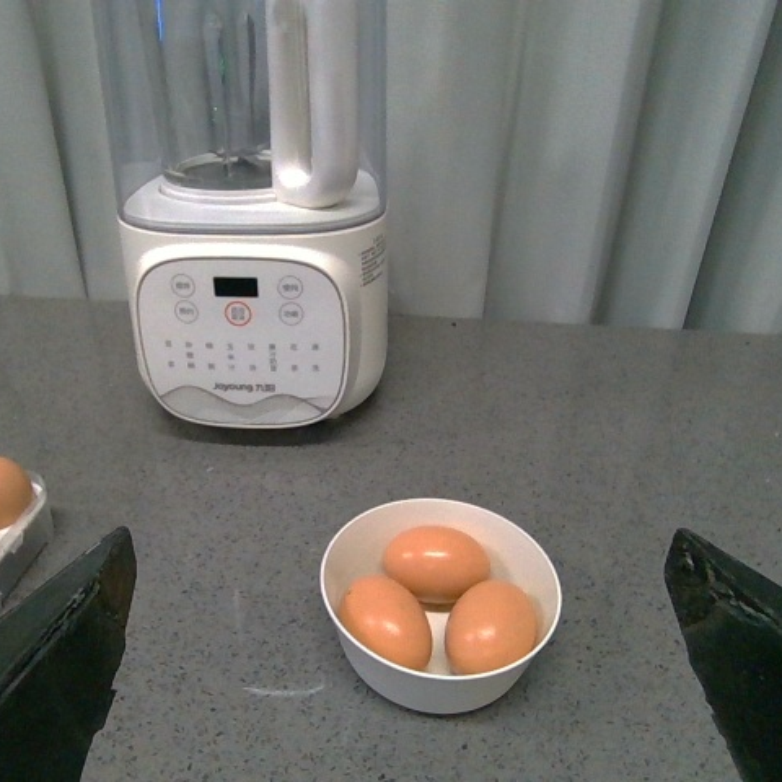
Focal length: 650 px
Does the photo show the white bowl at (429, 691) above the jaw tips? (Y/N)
N

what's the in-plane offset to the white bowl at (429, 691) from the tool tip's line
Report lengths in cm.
3.4 cm right; 19.1 cm down

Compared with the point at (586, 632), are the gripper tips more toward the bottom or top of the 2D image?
top

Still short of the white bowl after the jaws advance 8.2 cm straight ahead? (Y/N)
Y

